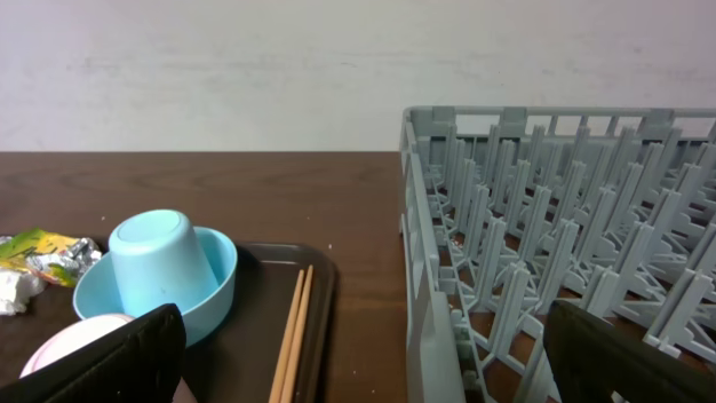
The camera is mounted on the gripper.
What's the z-distance of the surface at x=617, y=88 from the camera?
22.1 inches

What's the z-distance of the surface at x=583, y=96 from the camera?
22.3 inches

What's the z-distance of the surface at x=81, y=56 from the camera?
22.1 inches

What's the z-distance of the surface at x=134, y=365 from the camera?
3.0 inches

What's the z-distance of the surface at x=366, y=52 from the camera?
21.4 inches

What's the z-distance of the surface at x=104, y=384 from the camera?
2.6 inches

